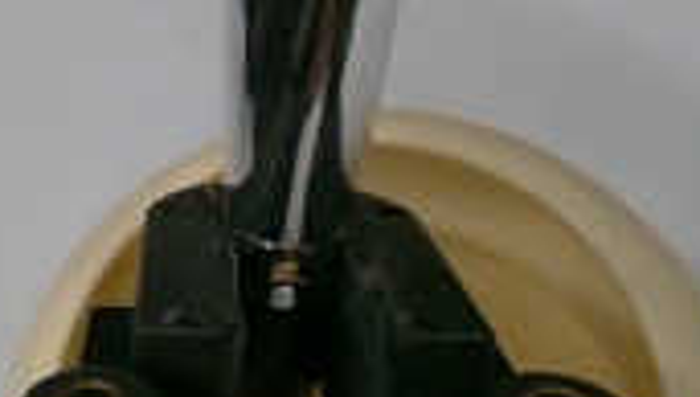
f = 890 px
Question: Which of these two is further from the camera: the surface at x=71, y=276, the surface at x=378, y=317?
Answer: the surface at x=71, y=276

Question: What's the camera's distance to the surface at x=341, y=309?
Answer: 0.090 meters

Question: How far is the surface at x=272, y=10 from me, looking through this camera?
Answer: 0.073 meters

